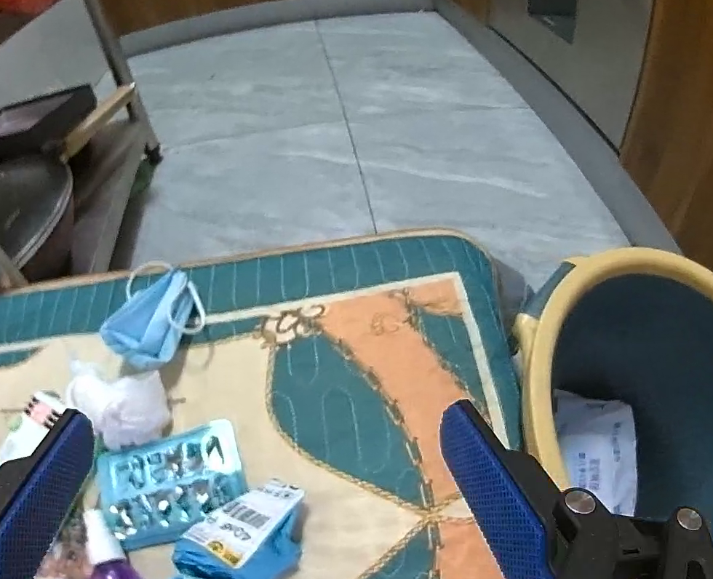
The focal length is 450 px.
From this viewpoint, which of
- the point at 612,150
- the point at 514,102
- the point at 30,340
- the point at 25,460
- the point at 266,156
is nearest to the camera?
the point at 25,460

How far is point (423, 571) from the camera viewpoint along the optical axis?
0.213 metres

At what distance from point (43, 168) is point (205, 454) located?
1.685ft

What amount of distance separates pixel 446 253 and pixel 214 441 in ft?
0.723

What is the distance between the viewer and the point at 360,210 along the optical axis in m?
0.736

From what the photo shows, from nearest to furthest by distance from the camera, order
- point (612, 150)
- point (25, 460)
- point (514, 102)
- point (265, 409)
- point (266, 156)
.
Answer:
1. point (25, 460)
2. point (265, 409)
3. point (612, 150)
4. point (266, 156)
5. point (514, 102)

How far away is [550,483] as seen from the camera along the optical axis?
3.16 inches

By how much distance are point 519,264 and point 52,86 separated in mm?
1224

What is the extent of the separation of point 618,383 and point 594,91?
0.536 m

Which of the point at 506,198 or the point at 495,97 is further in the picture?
the point at 495,97

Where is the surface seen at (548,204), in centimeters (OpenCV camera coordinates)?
(34.6, -14.7, 73.8)

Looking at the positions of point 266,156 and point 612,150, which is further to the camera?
point 266,156

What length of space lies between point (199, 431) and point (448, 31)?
141.9 cm

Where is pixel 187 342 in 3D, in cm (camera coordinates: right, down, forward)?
(-12.4, 3.9, 31.3)

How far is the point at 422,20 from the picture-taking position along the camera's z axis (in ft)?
4.372

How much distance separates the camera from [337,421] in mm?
274

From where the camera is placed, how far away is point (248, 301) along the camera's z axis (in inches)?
13.03

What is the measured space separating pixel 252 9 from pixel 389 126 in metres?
0.843

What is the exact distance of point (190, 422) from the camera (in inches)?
10.81

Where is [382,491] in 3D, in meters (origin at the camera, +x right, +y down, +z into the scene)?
(0.019, 0.117, 0.245)

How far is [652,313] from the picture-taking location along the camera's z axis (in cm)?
33.2

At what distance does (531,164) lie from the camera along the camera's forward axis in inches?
31.74

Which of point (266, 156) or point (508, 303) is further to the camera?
point (266, 156)
